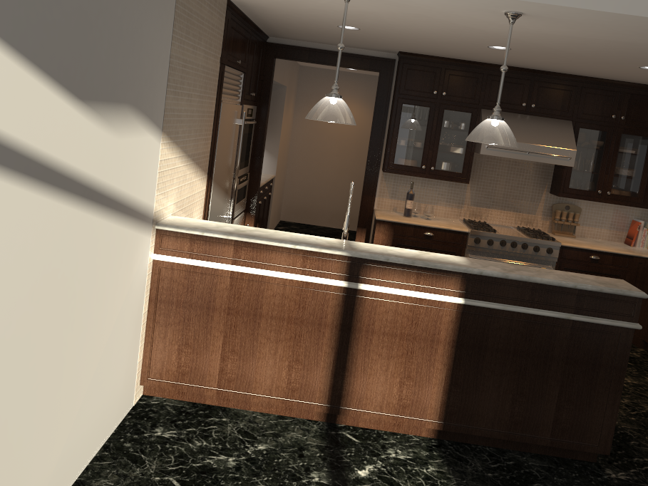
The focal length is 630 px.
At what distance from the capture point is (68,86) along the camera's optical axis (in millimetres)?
2284

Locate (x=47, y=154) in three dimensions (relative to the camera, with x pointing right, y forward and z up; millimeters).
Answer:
(-981, 2222, 313)

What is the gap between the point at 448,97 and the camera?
6.36 metres

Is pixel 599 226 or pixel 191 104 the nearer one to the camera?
pixel 191 104

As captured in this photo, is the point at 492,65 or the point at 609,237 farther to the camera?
the point at 609,237

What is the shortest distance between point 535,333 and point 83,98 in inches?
108

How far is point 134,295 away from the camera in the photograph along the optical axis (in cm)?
349

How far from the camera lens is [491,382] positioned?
3.77 meters

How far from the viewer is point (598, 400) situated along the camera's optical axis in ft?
12.3

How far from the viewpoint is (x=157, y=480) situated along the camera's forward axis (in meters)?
3.15

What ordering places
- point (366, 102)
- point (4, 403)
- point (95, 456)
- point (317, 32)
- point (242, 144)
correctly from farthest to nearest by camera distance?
1. point (366, 102)
2. point (242, 144)
3. point (317, 32)
4. point (95, 456)
5. point (4, 403)

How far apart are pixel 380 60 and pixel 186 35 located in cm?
335

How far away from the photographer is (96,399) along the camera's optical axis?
3.17 meters

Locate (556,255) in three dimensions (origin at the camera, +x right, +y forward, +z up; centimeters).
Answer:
(231, 627, -12)

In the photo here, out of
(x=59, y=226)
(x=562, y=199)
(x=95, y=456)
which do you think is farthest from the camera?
(x=562, y=199)

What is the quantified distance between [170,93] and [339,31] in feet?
7.90

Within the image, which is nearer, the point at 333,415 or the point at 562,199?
the point at 333,415

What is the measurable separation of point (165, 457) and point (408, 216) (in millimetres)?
3876

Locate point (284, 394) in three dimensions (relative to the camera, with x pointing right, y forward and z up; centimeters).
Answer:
(-23, 385, -90)

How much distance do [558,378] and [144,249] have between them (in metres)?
2.50

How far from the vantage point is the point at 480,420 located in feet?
12.5

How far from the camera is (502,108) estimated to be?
6358 mm

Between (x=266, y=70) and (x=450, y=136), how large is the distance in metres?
2.10
